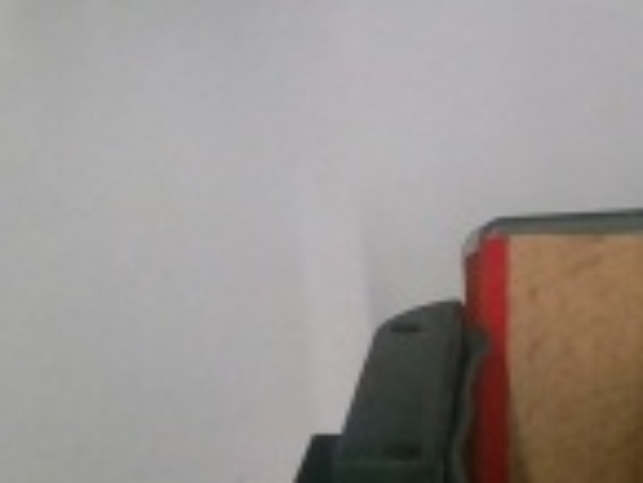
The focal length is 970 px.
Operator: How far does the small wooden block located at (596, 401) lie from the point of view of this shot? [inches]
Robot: 3.2 inches
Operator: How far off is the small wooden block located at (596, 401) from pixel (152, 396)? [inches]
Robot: 5.6 inches
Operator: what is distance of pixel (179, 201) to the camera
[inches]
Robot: 9.0 inches
